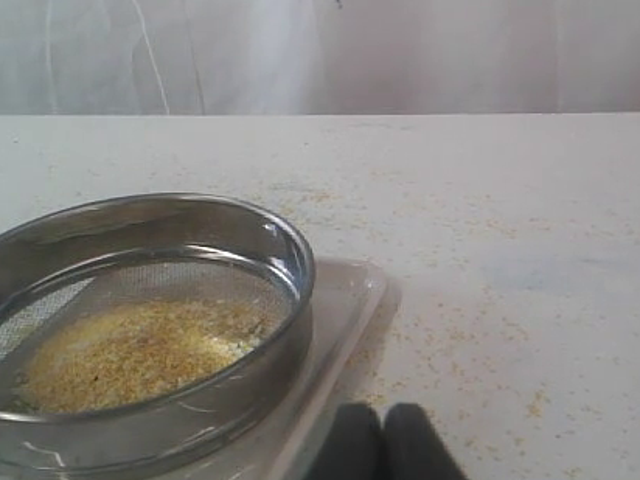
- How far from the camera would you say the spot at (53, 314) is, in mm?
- Roughly 484 millimeters.
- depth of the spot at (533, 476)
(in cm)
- The spot at (533, 476) sits about 33.2 centimeters away.
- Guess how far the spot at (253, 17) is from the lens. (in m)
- About 0.829 meters.
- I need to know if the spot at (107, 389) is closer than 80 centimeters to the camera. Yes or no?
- Yes.
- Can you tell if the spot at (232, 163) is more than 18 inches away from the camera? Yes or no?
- Yes.
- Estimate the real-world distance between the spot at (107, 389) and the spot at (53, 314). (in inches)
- That's roughly 4.0 inches.
